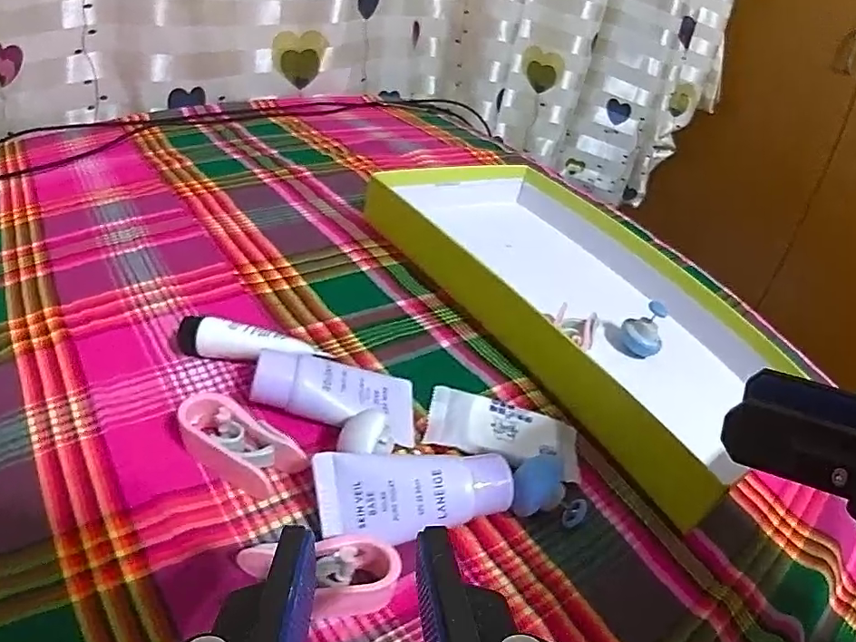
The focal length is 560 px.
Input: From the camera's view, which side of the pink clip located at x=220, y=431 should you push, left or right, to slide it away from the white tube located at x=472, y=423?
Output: right
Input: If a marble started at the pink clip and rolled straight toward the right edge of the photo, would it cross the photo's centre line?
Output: yes
